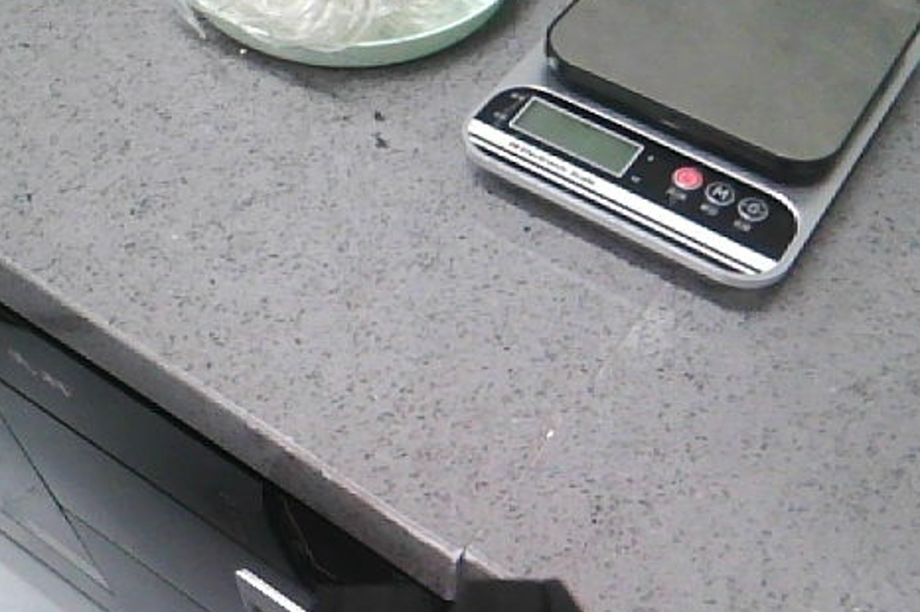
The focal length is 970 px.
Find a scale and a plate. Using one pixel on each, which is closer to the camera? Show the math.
Scale: pixel (707, 91), depth ≈ 41.1 cm
Plate: pixel (470, 20), depth ≈ 45.8 cm
Comparison: 41.1 < 45.8
Closer: scale
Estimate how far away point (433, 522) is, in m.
0.336
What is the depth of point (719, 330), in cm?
38.6
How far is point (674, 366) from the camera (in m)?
0.376
